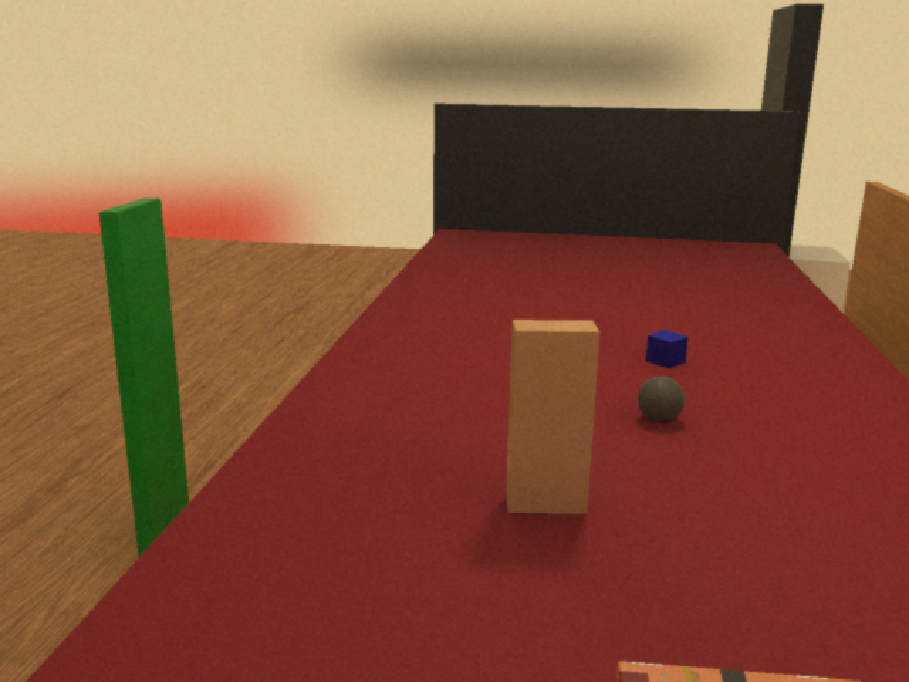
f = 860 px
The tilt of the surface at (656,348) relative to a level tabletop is 90 degrees.
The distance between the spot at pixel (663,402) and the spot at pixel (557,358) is 21.5 centimetres.
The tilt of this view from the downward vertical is 72 degrees.
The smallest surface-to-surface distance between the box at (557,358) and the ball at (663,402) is 15.2 centimetres.
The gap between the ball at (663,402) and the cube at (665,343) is 12.8 centimetres.
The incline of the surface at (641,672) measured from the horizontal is 0 degrees.
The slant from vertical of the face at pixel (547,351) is 0 degrees.
